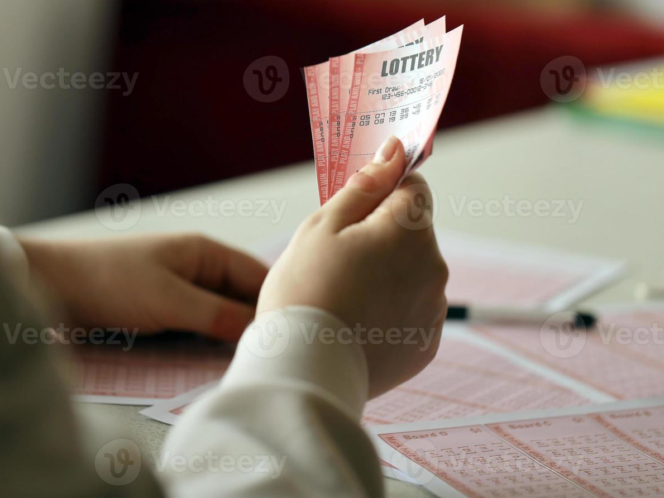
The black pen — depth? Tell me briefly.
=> Somewhere near 1.11 m.
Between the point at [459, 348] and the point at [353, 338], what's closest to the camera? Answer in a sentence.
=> It's the point at [353, 338].
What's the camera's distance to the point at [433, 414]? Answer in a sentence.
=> It's about 0.91 m away.
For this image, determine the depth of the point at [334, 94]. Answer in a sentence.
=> I'd estimate 0.91 m.
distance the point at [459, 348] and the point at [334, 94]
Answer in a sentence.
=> The distance is about 0.24 m.
